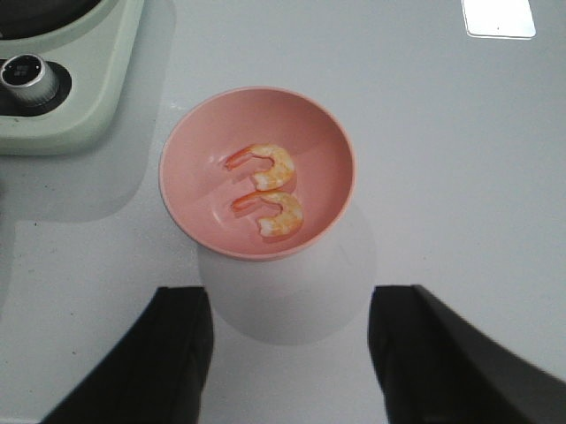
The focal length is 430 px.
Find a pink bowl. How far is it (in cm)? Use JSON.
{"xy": [239, 118], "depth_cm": 34.0}
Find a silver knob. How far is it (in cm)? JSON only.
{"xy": [26, 75], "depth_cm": 30.4}
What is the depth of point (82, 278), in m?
0.326
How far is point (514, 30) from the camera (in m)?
0.431
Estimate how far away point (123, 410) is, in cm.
7.2
